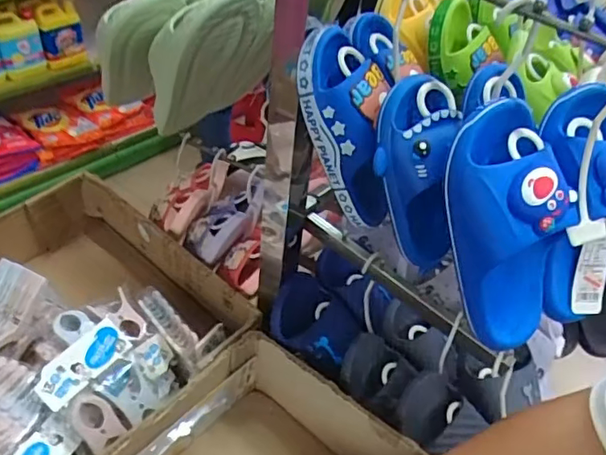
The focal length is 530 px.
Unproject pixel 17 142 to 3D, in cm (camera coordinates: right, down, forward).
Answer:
(-113.8, -33.8, 212.4)

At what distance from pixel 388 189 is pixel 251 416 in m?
0.428

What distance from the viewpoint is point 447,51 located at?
1.854ft

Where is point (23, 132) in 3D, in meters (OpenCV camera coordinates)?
(-1.150, -0.392, 2.197)

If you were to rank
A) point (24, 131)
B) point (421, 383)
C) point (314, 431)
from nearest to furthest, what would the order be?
point (421, 383)
point (314, 431)
point (24, 131)

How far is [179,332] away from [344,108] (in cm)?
42.5

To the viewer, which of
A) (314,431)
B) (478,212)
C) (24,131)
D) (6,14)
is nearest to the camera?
(478,212)

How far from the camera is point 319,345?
68.7 centimetres

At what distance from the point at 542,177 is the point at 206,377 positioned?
0.436m

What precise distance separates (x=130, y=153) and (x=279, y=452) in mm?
1969

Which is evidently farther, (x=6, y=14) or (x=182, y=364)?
(x=6, y=14)

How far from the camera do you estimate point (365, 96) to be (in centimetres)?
47.0

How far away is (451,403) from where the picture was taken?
0.637 metres

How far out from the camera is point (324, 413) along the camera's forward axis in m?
0.669

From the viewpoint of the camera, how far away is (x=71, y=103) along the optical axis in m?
2.349

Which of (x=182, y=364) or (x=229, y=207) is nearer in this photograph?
(x=182, y=364)

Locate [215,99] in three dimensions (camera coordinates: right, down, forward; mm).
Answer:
(-129, -190, 791)

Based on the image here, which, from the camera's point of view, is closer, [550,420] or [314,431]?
[550,420]

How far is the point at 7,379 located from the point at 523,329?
2.027ft

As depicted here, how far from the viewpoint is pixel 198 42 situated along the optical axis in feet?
2.094

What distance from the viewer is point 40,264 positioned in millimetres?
916

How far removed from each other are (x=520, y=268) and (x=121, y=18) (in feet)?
1.799

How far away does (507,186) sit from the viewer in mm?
416
